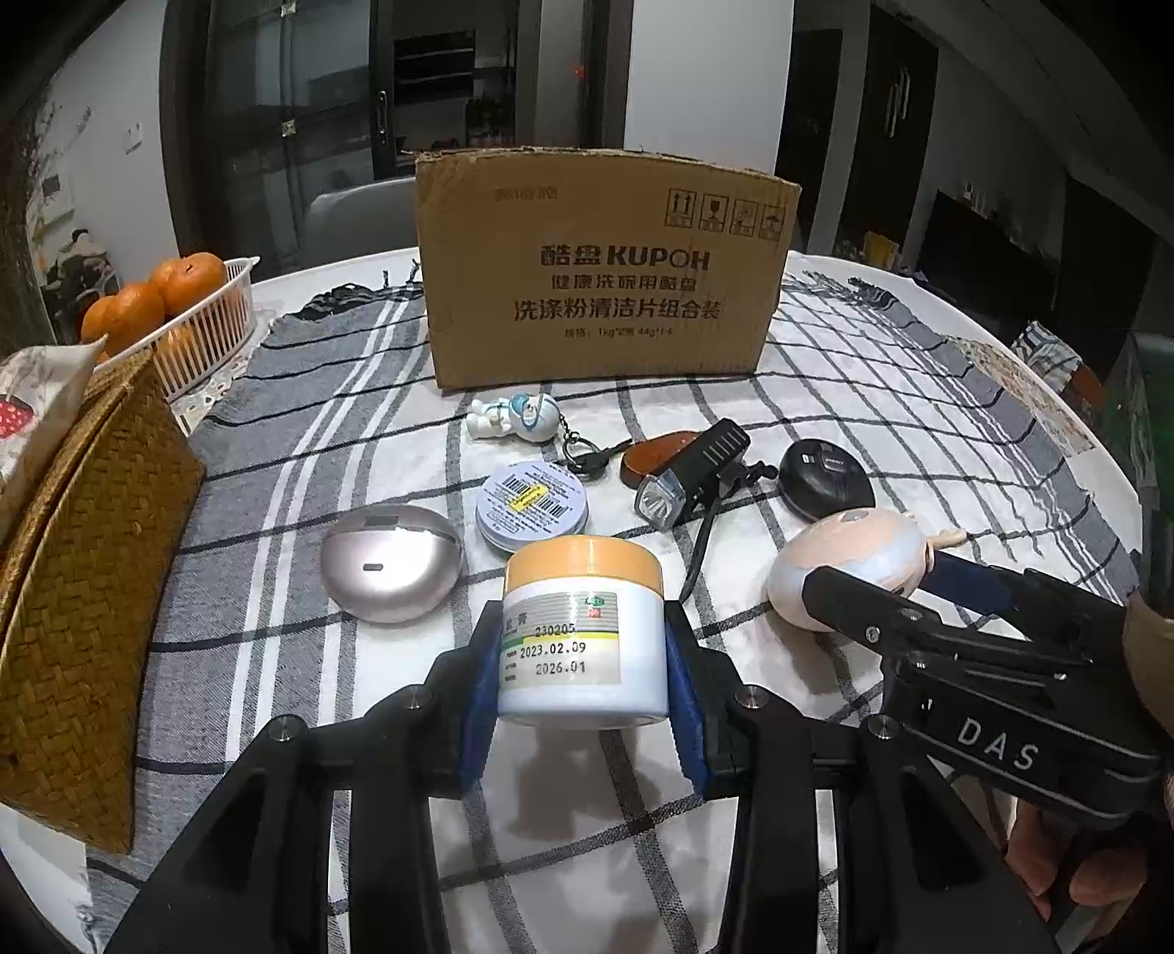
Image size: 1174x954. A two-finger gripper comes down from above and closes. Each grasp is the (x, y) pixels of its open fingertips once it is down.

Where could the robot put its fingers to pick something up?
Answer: [[639, 478], [738, 525]]

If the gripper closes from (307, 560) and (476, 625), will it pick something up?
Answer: Yes

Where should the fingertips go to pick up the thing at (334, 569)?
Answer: [[386, 666], [432, 505]]

